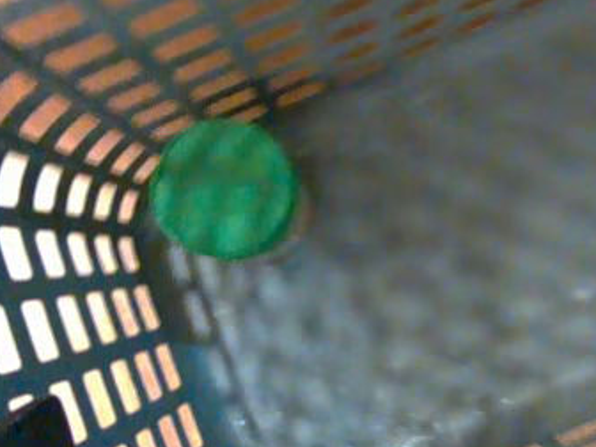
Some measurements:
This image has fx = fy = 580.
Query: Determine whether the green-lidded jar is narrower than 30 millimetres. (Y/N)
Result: N.
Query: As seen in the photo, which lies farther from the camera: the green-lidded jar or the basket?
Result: The green-lidded jar.
